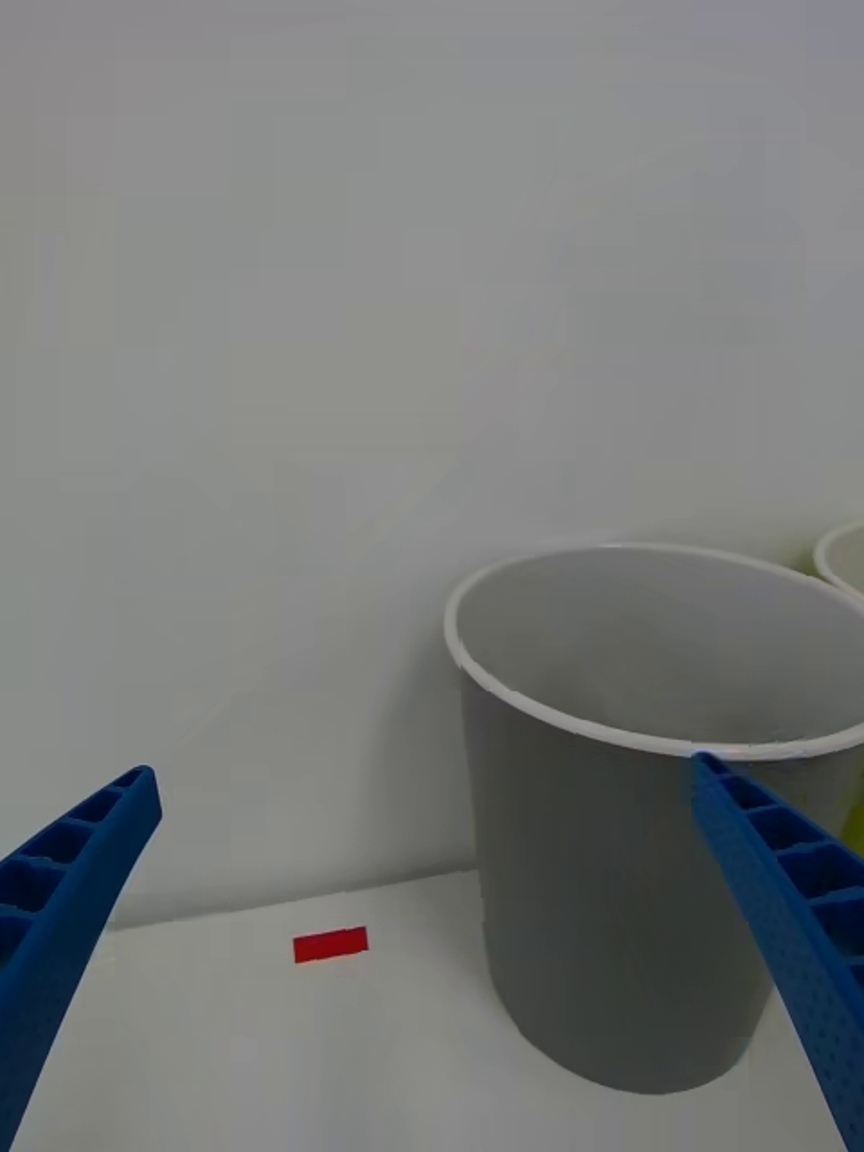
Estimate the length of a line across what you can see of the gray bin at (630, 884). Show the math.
Actual size ≈ 28.8 cm
Opposite edges: (653, 546), (653, 1093)
Size in the image = 1093 − 546 = 547 px
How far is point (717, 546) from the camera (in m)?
0.448
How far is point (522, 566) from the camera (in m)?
0.409
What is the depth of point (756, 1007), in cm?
34.9
